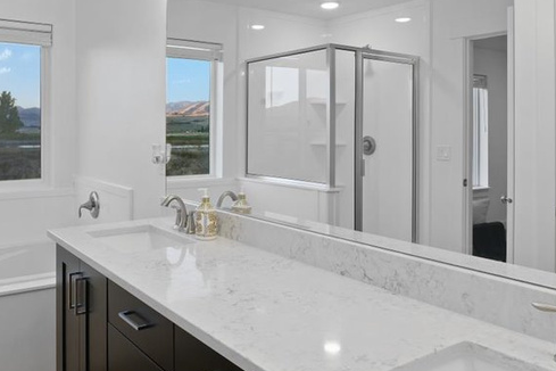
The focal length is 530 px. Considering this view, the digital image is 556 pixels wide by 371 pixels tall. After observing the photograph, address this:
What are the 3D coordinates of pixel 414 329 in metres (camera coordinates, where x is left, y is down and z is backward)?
(-0.28, 0.30, -1.23)

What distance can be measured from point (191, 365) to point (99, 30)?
2588mm

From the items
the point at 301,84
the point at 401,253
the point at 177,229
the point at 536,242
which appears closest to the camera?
the point at 536,242

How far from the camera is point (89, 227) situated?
228cm

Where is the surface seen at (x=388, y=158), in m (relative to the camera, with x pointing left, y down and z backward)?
(-0.31, -0.08, -1.62)

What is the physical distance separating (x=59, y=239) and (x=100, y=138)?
1.35 m

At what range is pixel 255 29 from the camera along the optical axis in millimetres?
1954

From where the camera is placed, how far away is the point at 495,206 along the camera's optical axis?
4.45ft

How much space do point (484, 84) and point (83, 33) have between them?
296cm

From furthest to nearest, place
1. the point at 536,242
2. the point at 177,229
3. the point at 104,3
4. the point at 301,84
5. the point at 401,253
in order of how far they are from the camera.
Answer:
the point at 104,3 → the point at 177,229 → the point at 301,84 → the point at 401,253 → the point at 536,242

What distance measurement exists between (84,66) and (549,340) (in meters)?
3.19

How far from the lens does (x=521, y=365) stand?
1084 millimetres

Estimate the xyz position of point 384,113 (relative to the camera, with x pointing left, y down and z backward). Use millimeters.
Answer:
(-304, -218, -1603)

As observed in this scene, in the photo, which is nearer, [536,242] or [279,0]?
[536,242]

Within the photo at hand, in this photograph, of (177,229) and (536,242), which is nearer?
(536,242)

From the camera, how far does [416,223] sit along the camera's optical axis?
154cm

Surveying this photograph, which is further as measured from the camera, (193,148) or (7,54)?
(7,54)

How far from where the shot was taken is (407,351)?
1115 millimetres

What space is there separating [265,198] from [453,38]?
90 cm

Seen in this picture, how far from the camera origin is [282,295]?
145 cm

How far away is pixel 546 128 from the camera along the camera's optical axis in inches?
48.1

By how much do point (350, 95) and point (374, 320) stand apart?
27.9 inches

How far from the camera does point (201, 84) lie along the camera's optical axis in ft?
7.34
